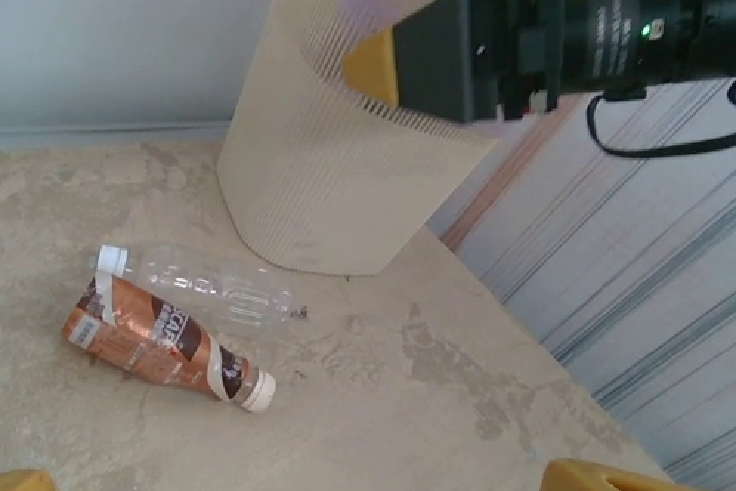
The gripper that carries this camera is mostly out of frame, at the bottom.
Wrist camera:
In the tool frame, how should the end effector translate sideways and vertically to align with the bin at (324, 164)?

2.8 cm to the right, then 6.4 cm down

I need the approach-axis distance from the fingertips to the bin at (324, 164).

44.1 cm

